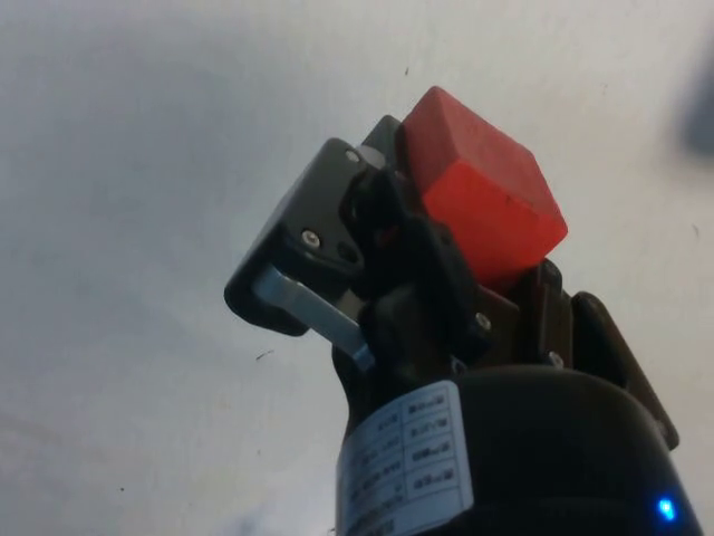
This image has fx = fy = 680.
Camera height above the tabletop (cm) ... 37.8
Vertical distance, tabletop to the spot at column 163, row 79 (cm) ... 0.0
